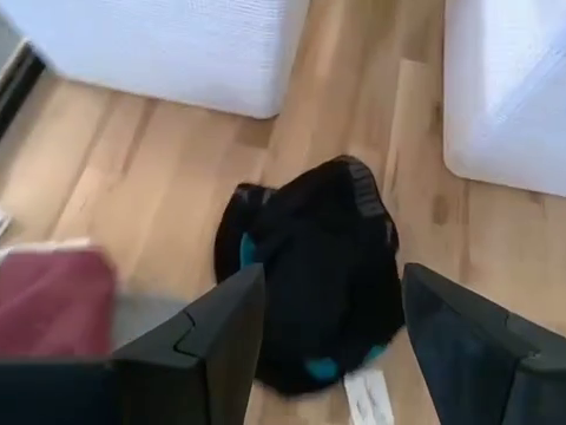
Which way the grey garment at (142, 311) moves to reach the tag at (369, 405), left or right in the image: right.
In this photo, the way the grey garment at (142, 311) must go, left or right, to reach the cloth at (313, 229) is right.
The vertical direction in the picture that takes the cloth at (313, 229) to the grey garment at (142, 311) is down.
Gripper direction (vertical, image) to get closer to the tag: down.
